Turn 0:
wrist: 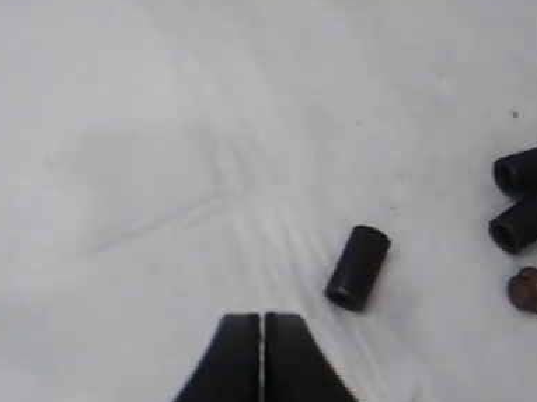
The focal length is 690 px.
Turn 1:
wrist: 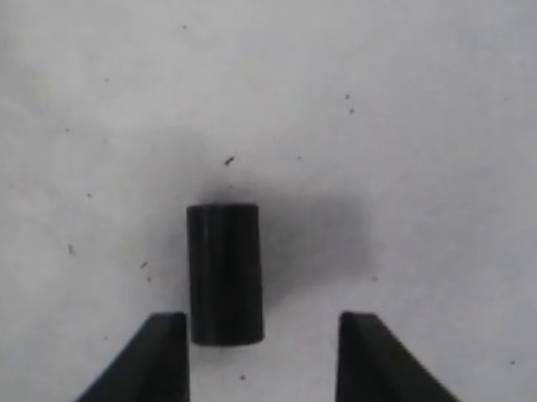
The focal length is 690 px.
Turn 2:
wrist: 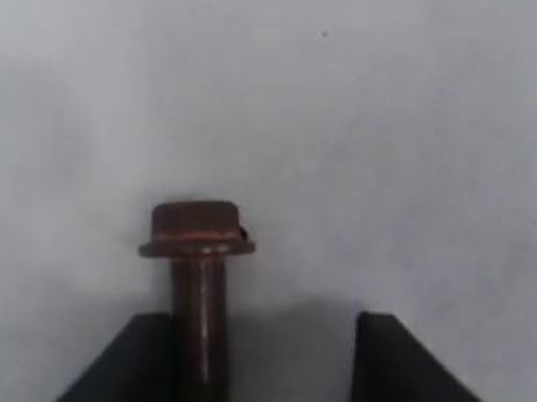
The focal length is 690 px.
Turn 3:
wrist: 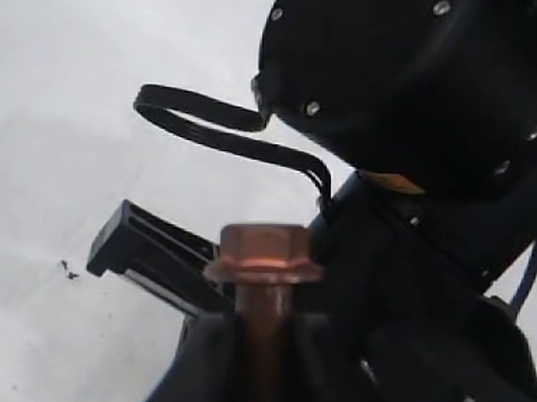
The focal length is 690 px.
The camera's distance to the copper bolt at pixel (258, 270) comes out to 4.2 inches.
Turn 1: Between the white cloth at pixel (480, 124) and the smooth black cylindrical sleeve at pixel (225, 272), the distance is 3.3 inches.
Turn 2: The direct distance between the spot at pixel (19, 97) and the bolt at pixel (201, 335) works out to 2.5 inches.
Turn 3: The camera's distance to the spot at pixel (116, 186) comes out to 14.2 inches.
